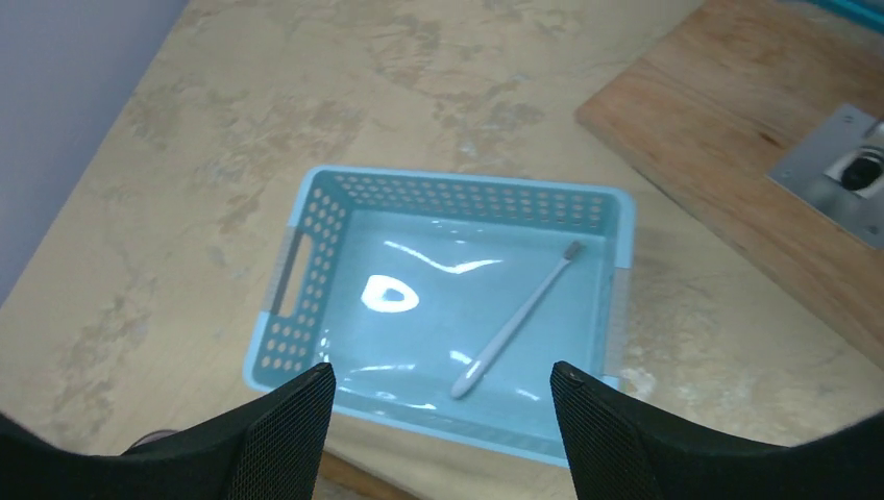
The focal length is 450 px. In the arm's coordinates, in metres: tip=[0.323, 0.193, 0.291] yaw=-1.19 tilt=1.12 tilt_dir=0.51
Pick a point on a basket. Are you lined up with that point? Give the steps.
Basket: pixel (437, 245)
Spot straight below the gripper: (523, 407)
Error right in the picture ≈ -0.076 m
Error up in the picture ≈ 0.160 m
Picture right, in the arm's axes = (cos(yaw), sin(yaw)) = (cos(-1.19), sin(-1.19)) = (0.372, -0.928)
Picture up, in the arm's axes = (-sin(yaw), cos(yaw)) = (0.928, 0.372)
Move = error right × picture right + error up × picture up = -0.076 × (0.372, -0.928) + 0.160 × (0.928, 0.372) = (0.120, 0.130) m
New position = tip + move = (0.323, 0.193) + (0.120, 0.130) = (0.443, 0.323) m
Distance to move = √(0.120² + 0.130²) = 0.177 m
Lined up (within 0.02 m)? 0.177 ≥ 0.02, so no
